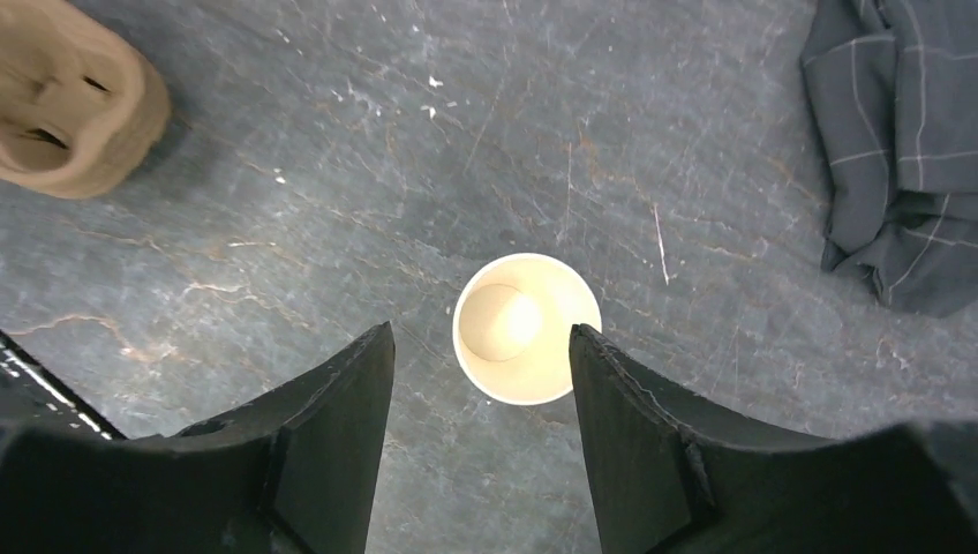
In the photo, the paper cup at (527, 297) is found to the right of the gripper.
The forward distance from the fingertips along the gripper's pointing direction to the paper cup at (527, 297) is 16 centimeters.
